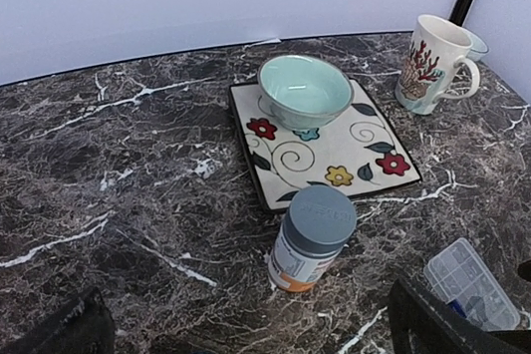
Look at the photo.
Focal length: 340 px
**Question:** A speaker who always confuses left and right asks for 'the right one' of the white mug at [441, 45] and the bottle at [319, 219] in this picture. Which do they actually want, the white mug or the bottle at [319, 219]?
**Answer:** the bottle

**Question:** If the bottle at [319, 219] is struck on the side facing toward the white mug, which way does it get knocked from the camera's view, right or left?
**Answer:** left

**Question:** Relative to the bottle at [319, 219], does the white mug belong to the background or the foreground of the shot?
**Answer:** the background

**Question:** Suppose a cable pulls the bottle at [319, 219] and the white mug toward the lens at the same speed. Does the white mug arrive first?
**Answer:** no

